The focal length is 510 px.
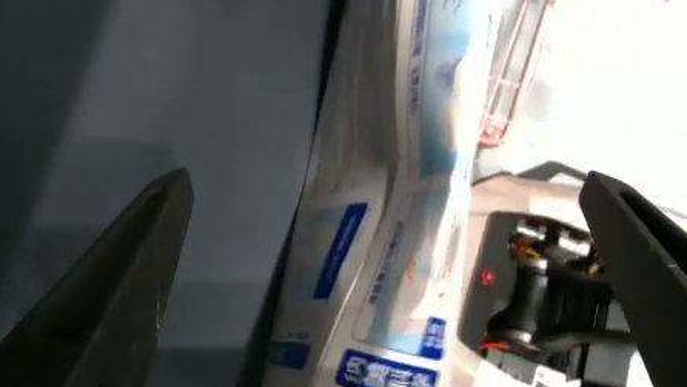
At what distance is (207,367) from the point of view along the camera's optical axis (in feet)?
0.551

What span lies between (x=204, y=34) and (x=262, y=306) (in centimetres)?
10.0

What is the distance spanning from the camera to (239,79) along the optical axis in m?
0.187

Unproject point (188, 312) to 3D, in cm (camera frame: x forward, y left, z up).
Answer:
(16.9, 5.2, -4.0)

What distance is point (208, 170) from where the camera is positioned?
177mm

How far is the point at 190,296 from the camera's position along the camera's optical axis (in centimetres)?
17.0

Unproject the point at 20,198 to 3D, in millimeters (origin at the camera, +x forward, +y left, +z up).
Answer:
(162, 103, -2)

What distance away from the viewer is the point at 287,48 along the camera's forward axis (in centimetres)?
19.6

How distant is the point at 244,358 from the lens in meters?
0.172

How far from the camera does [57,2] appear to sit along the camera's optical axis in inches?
7.00

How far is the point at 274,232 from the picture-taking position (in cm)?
18.2

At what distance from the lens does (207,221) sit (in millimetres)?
175

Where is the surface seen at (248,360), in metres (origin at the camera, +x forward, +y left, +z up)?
(0.172, 0.033, -0.057)
